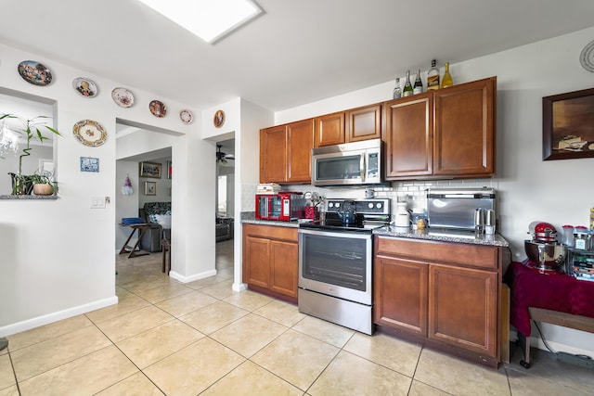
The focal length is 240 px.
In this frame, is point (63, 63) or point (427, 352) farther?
point (63, 63)

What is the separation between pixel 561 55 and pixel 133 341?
411 cm

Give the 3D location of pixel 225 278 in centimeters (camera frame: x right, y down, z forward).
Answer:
(-106, 119, 353)

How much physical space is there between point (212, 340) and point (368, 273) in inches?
55.8

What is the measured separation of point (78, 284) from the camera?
96.7 inches

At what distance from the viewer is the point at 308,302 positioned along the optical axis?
242cm

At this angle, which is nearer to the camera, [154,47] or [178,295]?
[154,47]

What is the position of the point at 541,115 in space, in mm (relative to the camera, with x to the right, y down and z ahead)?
(1972, -666, 1939)

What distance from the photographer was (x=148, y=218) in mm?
5742

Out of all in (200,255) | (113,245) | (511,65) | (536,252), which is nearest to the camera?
(536,252)

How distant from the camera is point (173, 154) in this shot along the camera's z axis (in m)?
3.65

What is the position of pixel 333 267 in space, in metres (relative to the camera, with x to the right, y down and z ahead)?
(0.35, 0.67, 2.31)

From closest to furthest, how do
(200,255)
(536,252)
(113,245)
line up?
(536,252) → (113,245) → (200,255)

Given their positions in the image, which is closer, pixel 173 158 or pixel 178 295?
pixel 178 295

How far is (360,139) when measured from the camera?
2.49 meters

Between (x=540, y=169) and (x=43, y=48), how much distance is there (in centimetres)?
431

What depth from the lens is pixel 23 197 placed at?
2.13 meters

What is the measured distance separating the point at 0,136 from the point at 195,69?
6.11 feet

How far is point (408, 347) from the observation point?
191 centimetres

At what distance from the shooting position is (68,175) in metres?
2.40

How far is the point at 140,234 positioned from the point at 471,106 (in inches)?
230

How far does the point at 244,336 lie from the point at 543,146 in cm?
289

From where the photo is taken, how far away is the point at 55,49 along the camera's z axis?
210 cm
